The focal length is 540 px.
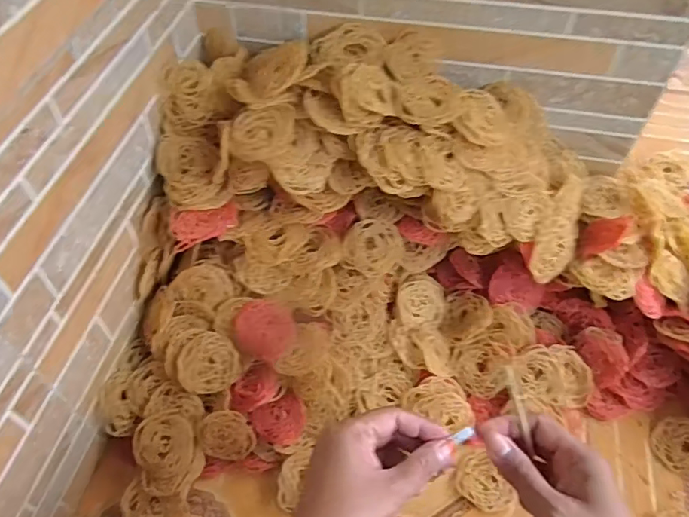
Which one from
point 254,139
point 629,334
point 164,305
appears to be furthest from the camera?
point 629,334

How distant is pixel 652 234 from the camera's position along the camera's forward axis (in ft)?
2.019

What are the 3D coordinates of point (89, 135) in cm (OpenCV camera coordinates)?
(-21.5, -10.4, 45.1)

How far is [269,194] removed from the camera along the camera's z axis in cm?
57.1

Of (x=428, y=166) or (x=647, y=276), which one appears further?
(x=647, y=276)

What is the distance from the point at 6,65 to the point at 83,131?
0.096m

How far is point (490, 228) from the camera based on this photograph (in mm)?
559

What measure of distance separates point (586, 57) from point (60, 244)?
1.740ft

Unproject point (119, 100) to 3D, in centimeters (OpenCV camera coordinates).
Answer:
(-20.5, -14.3, 48.5)

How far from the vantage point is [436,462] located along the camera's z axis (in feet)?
1.192

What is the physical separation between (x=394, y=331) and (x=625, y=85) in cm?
34.9

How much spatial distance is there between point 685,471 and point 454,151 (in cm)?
40.2

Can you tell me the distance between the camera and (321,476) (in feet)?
1.106

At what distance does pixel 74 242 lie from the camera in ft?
1.486

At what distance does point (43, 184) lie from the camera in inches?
15.88

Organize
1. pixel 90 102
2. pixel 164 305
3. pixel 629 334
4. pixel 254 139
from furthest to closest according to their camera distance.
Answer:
1. pixel 629 334
2. pixel 164 305
3. pixel 254 139
4. pixel 90 102

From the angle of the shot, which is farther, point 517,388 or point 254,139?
point 517,388

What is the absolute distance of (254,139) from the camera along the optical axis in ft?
1.685

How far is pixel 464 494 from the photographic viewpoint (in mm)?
551

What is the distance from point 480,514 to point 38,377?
1.404ft

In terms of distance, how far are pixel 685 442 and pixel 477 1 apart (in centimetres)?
49.7

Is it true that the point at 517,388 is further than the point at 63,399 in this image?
Yes

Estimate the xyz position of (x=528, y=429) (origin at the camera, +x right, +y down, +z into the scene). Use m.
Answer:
(0.126, 0.117, 0.378)
